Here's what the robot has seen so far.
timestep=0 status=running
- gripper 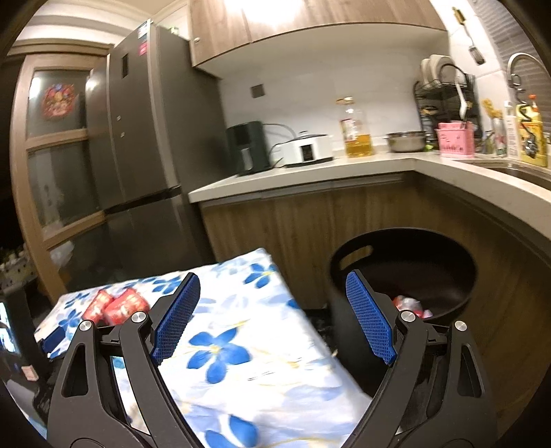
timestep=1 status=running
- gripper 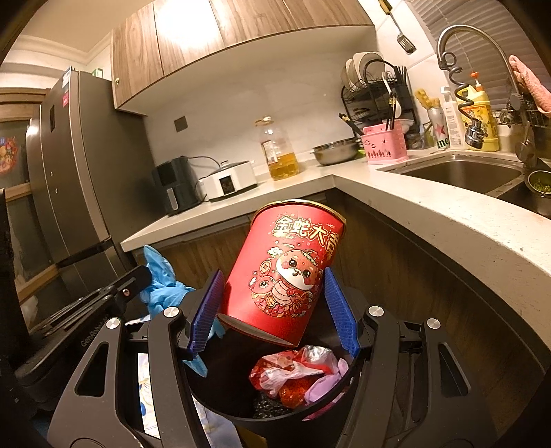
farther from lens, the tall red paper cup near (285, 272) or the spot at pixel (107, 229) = spot at pixel (107, 229)
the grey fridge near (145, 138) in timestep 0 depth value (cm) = 75
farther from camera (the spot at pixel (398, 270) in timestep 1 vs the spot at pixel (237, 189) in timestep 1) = spot at pixel (237, 189) in timestep 1
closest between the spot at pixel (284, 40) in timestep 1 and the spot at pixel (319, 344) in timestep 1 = spot at pixel (319, 344) in timestep 1
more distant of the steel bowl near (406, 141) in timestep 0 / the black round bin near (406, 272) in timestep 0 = steel bowl
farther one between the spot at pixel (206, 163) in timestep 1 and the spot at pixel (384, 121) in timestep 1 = spot at pixel (206, 163) in timestep 1
